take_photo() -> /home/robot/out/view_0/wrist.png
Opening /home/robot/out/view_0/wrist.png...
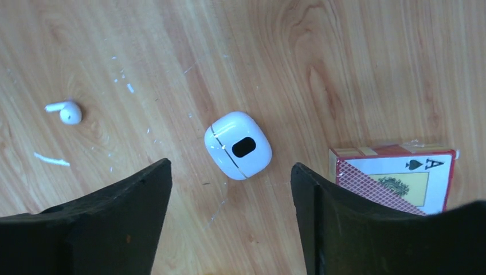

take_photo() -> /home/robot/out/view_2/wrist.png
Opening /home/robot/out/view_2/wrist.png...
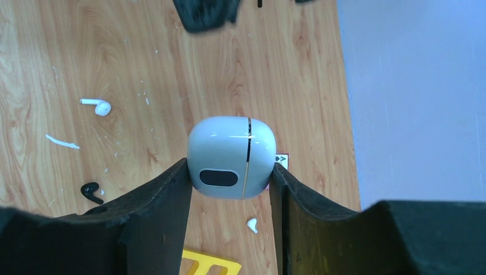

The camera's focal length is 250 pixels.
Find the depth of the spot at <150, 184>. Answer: Approx. 10.3 cm.
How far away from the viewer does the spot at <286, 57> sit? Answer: Approx. 48.8 cm.
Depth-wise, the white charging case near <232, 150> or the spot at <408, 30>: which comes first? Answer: The white charging case near <232, 150>.
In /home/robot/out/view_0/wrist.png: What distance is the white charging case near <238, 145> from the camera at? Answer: Approx. 19.0 cm.
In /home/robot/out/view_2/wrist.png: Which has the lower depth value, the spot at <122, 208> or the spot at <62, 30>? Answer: The spot at <122, 208>.
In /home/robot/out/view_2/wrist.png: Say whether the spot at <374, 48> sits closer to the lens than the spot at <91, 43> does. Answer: No.
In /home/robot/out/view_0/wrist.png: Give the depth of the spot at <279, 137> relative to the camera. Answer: Approx. 21.1 cm.
